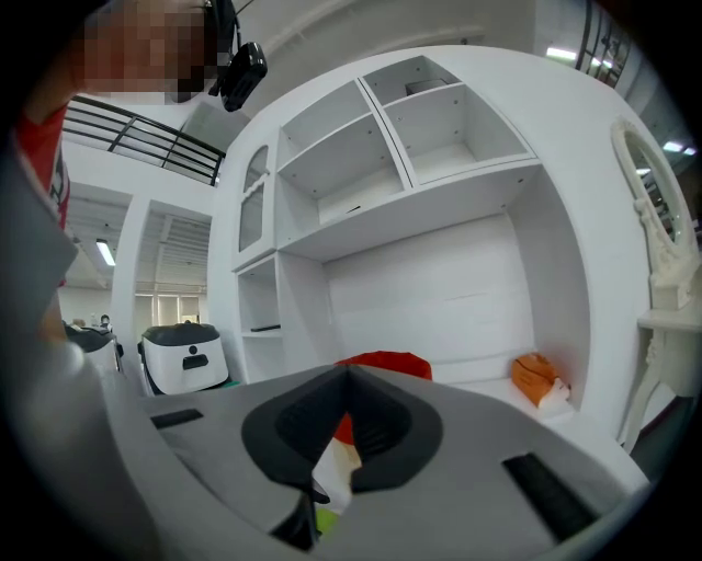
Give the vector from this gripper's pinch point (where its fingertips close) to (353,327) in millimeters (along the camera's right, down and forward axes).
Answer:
(14, 126, 473)

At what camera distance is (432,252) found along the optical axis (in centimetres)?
47.4

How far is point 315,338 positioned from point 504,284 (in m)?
0.594

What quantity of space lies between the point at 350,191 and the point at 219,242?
1.391 meters

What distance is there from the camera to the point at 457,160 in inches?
16.99

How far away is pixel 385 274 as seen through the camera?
1.773 ft

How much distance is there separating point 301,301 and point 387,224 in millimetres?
340

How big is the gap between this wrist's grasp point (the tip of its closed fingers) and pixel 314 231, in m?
0.336

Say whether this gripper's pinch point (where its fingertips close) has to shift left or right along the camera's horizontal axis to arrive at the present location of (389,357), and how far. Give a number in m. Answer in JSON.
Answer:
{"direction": "right", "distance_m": 0.079}

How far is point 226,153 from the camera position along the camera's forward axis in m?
1.778

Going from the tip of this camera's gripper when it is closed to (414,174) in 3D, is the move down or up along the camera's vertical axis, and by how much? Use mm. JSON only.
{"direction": "up", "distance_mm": 259}

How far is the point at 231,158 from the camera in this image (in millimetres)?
1541

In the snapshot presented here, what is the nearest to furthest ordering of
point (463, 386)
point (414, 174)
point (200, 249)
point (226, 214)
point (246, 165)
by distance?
point (414, 174) → point (463, 386) → point (246, 165) → point (226, 214) → point (200, 249)

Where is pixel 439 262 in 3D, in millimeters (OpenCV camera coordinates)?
(263, -45, 463)

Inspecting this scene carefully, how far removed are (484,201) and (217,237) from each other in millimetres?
1936

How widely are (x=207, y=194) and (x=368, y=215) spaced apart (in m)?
2.312

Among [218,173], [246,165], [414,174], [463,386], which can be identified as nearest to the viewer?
[414,174]

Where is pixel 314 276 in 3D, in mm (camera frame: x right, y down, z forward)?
(-134, -2, 578)

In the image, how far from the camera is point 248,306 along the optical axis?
574 millimetres

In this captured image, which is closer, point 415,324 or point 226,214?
point 415,324

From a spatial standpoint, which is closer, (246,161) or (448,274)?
(448,274)

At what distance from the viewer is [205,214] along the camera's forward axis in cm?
148.8

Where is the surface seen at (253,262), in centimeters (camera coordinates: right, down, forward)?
(-33.1, -5.0, 51.1)

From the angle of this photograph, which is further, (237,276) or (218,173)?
(218,173)

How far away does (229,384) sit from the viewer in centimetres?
81.9

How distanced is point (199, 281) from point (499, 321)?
19.197ft

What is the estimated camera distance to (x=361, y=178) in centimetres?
60.2
